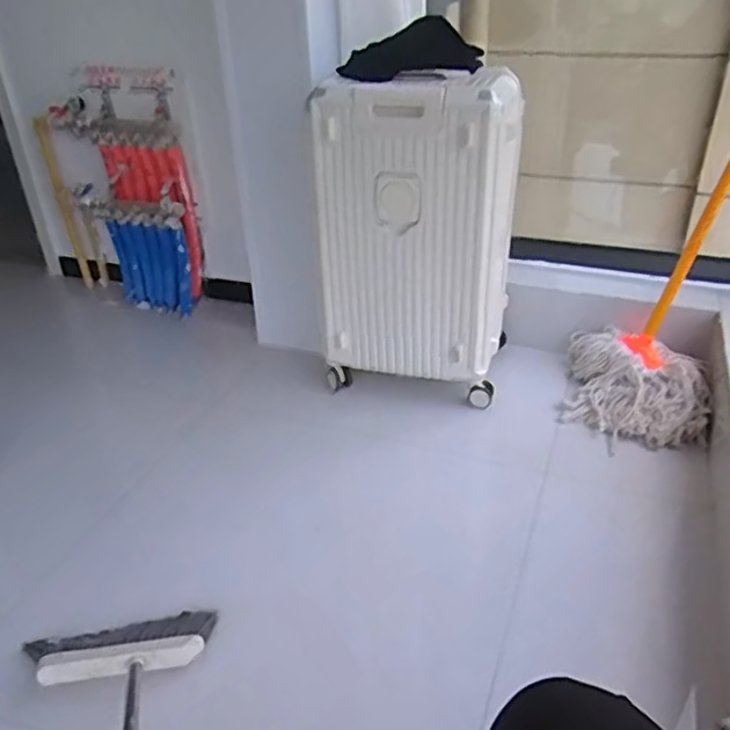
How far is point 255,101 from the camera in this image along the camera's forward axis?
1531mm

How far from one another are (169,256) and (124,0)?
704mm

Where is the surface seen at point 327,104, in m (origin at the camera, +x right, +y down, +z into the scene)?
(-0.075, -0.516, 1.316)

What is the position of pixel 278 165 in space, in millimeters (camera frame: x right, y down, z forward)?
(-208, -481, 1597)

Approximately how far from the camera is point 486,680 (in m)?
1.073

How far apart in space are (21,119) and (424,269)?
1.529 metres

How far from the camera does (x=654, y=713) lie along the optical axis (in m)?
1.019

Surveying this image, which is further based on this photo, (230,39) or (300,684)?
(230,39)

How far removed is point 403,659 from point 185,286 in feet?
4.523

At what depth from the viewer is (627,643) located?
1098 millimetres

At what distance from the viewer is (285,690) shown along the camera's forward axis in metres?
1.060

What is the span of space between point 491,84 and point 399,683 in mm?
1087

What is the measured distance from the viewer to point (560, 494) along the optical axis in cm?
134.8

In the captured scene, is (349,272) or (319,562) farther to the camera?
(349,272)

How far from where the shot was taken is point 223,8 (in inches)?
56.61

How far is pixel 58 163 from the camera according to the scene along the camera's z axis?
203.0 centimetres

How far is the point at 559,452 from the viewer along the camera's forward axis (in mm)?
1447

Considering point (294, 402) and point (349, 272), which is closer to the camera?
point (349, 272)

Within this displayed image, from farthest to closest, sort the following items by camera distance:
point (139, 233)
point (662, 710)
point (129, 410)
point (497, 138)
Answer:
point (129, 410)
point (139, 233)
point (497, 138)
point (662, 710)

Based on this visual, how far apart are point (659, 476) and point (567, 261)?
67.3 centimetres

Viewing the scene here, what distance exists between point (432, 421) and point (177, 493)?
74.2cm

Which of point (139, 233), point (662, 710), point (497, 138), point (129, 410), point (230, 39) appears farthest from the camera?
point (129, 410)

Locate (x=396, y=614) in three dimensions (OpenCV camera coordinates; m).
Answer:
(0.057, 0.450, 1.197)
